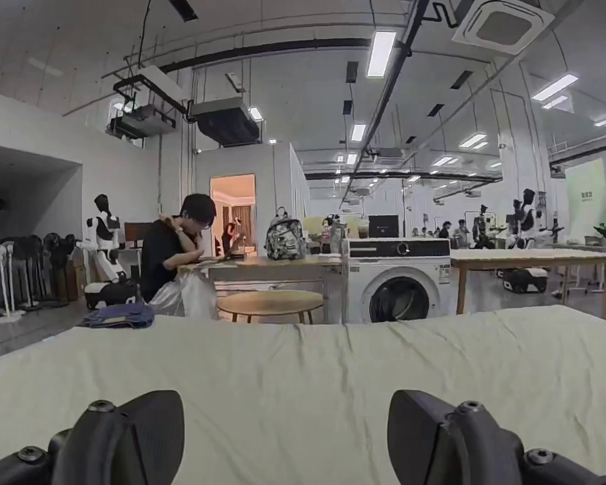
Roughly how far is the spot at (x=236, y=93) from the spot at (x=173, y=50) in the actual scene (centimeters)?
277.9 cm
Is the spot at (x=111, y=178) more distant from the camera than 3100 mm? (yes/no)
Yes
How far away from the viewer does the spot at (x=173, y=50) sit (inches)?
180.6 in
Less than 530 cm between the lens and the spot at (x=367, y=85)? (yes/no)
No
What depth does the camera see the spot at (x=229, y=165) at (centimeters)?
657.7 cm
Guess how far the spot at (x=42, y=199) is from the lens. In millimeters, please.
3897 mm
